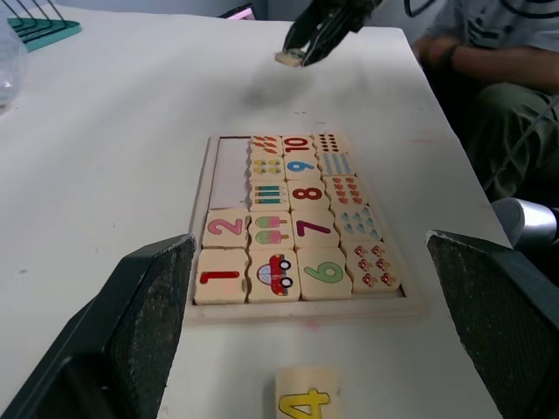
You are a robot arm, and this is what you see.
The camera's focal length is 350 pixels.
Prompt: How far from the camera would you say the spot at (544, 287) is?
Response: Approx. 2.5 in.

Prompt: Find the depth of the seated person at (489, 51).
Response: Approx. 33.9 in.

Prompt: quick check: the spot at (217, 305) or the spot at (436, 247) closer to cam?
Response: The spot at (436, 247).

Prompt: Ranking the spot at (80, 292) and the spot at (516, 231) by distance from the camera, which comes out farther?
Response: The spot at (516, 231).

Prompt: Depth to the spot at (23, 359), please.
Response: Approx. 6.0 in.

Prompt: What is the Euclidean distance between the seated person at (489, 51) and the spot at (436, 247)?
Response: Approx. 39.1 in.

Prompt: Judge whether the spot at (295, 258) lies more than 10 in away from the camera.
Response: No.

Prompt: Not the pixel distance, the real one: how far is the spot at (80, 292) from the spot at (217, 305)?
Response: Approx. 2.9 in.

